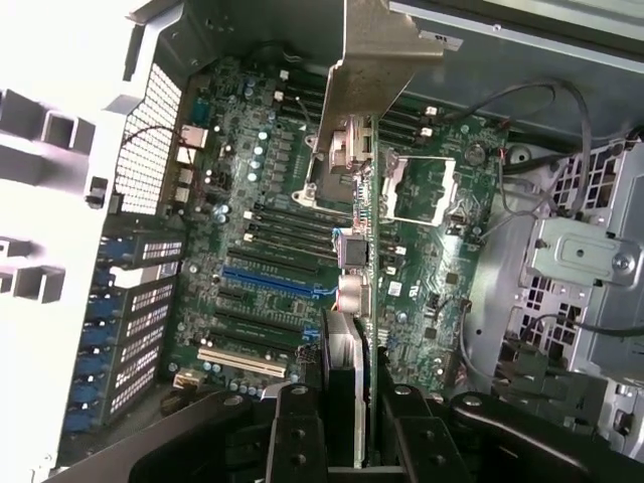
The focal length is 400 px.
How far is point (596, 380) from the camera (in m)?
0.318
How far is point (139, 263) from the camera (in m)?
0.291
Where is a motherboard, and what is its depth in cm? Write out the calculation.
Pixel: (265, 208)
Endpoints: (174, 217), (475, 266)
Size in pixels = √((475 − 174)² + (266 − 217)²) = 305 px
True size ≈ 30.0 cm
Distance = focal length × true size / size in pixels = 400 × 30.0 / 305 = 39.3 cm
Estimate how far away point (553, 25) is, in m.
0.241
